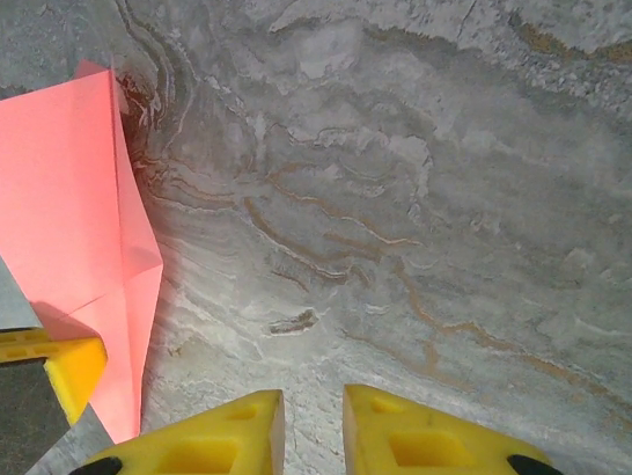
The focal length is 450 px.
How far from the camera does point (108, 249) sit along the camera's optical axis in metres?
0.215

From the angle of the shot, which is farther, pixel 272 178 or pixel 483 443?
pixel 272 178

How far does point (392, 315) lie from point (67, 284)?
0.520 feet

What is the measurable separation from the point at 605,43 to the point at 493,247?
0.166ft

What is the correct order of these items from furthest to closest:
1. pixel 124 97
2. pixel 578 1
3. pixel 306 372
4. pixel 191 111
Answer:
pixel 124 97 > pixel 191 111 > pixel 306 372 > pixel 578 1

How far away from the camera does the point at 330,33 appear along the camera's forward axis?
0.459 feet

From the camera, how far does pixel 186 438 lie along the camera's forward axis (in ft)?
0.231

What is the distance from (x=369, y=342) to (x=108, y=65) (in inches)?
7.53

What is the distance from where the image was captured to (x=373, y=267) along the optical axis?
0.138 meters

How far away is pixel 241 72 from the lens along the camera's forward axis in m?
0.166

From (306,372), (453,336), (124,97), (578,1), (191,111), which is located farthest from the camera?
(124,97)

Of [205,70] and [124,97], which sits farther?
[124,97]

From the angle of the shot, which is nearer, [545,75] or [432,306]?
[545,75]

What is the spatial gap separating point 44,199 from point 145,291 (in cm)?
6.0

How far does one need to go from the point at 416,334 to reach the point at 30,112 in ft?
0.588

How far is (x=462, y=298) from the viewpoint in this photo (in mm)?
122

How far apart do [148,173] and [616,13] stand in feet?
0.608

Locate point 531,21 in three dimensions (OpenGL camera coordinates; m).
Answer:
(0.050, 0.050, -0.104)

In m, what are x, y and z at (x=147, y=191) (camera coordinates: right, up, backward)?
(-0.080, 0.022, -0.214)

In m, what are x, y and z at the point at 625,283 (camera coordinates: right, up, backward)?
(0.067, -0.010, -0.098)

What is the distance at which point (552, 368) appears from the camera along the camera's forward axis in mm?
109

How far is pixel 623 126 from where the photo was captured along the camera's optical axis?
0.314 ft

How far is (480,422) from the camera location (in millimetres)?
122
